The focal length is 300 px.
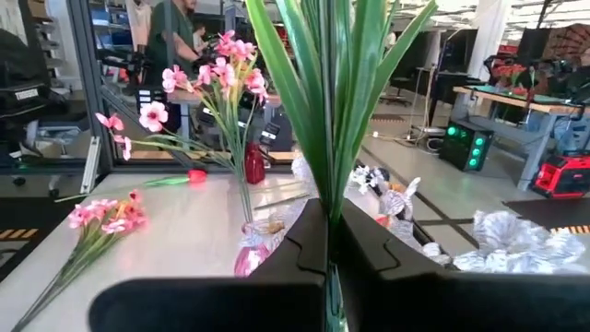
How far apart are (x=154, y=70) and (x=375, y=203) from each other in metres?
2.043

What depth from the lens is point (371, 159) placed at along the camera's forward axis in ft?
11.141

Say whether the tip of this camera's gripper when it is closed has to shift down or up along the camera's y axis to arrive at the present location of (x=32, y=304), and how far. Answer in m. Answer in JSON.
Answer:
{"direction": "down", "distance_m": 0.176}

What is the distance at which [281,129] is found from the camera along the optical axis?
0.840 m

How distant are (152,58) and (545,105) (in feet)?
10.646

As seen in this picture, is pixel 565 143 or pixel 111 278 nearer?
pixel 111 278

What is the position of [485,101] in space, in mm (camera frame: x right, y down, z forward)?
(2131, -688, 3292)

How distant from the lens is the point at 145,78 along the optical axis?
2.122 m

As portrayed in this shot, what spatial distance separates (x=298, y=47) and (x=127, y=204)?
618 mm

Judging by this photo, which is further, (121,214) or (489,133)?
(489,133)

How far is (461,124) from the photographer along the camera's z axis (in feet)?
10.763

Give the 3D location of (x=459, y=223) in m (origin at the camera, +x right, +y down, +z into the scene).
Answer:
(1.246, 0.451, 2.229)

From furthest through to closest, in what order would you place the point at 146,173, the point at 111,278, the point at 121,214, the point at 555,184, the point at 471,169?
the point at 471,169, the point at 555,184, the point at 146,173, the point at 121,214, the point at 111,278

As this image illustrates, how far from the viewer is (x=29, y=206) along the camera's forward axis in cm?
208.1

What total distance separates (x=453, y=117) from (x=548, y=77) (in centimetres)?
91.6

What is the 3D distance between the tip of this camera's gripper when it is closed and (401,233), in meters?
0.543

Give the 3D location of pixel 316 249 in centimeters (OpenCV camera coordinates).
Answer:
(0.5, 2.0, 6.8)

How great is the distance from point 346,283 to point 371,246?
0.019 m

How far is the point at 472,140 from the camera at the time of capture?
10.192ft

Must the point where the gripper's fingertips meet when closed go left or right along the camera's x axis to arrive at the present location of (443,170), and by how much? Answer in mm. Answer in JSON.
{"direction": "right", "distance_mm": 1600}

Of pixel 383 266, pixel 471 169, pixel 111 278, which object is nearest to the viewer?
pixel 383 266

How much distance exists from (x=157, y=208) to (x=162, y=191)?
8.2 centimetres

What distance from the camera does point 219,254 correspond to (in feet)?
1.755

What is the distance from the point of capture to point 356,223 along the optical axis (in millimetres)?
82

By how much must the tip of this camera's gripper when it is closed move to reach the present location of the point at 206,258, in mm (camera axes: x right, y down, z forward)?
(-165, 148, 413)

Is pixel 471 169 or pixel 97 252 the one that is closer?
pixel 97 252

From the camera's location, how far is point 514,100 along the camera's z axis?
9.136 feet
